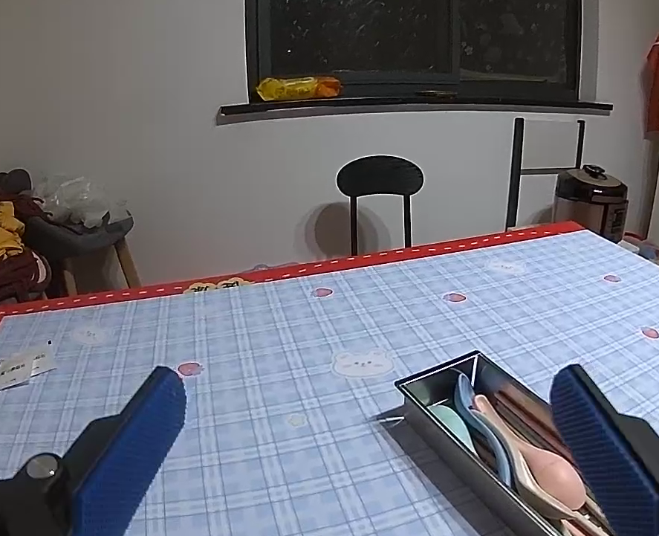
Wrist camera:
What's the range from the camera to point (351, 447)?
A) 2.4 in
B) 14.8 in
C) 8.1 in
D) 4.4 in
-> B
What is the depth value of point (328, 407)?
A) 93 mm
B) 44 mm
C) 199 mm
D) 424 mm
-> D
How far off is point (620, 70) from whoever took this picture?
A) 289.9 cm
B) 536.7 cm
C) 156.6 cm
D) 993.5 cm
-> C
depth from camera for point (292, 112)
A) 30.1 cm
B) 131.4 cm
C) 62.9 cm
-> B
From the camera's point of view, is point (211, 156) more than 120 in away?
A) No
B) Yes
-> A
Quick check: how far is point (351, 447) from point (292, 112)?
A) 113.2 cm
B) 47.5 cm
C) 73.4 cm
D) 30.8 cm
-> A
